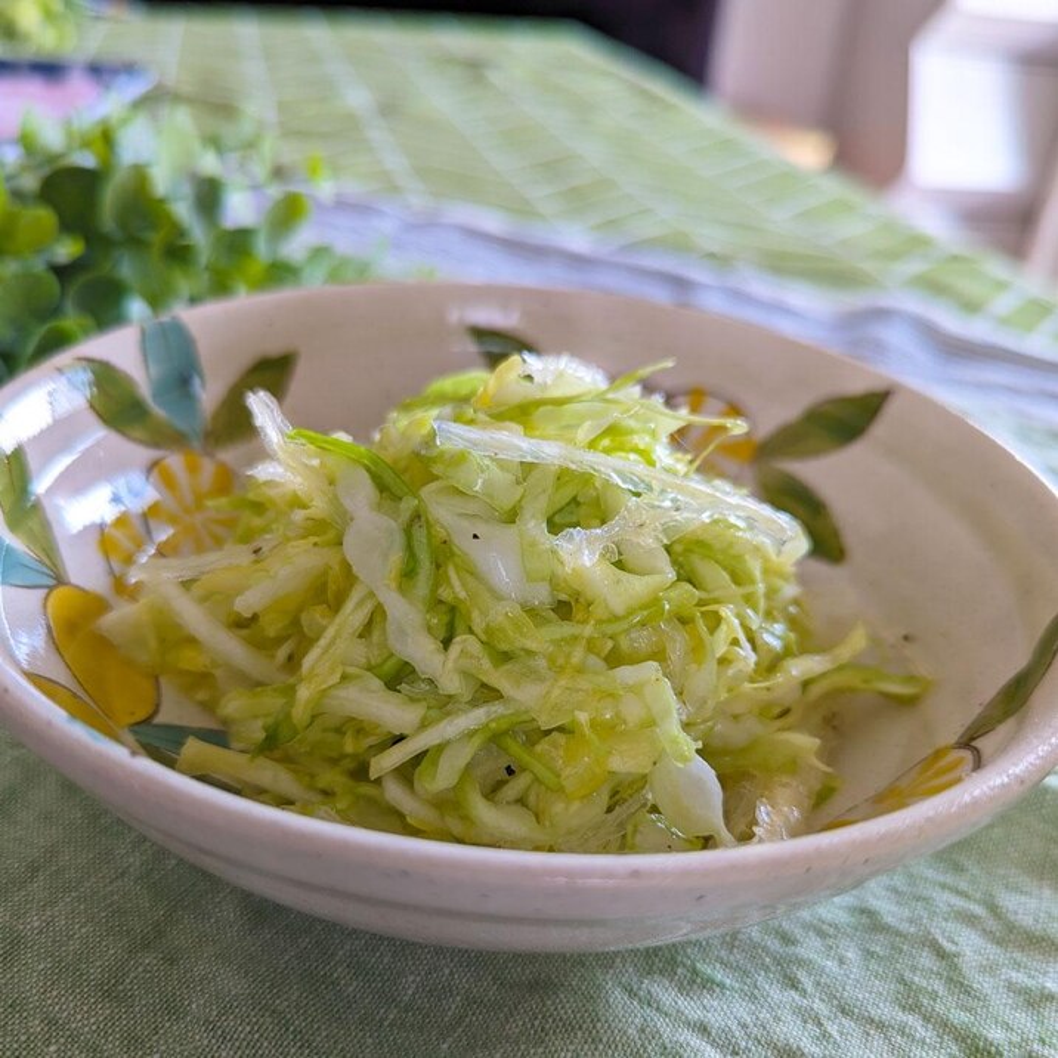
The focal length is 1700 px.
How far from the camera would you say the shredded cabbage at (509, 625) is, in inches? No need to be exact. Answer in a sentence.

From the viewpoint of this photo, the shredded cabbage at (509, 625) is 9 in away.

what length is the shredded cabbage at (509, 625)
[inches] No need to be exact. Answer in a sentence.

The object referred to as the shredded cabbage at (509, 625) is roughly 4 in long.

